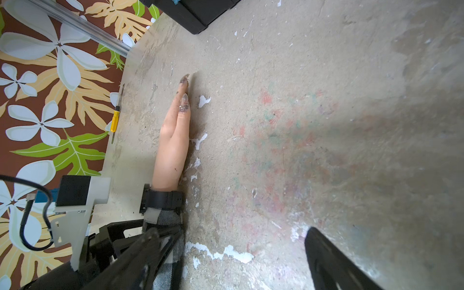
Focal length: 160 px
**Forward distance along the tool axis, fingertips to the black strap at [160, 199]? (Unit: inches) Format: JSON**
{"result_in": 4.3}

**How far is the black strap at [160, 199] displaced sideways from the gripper fingers? (Unit: inches) Format: JSON Use signs: + is left.**
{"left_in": 3.9}

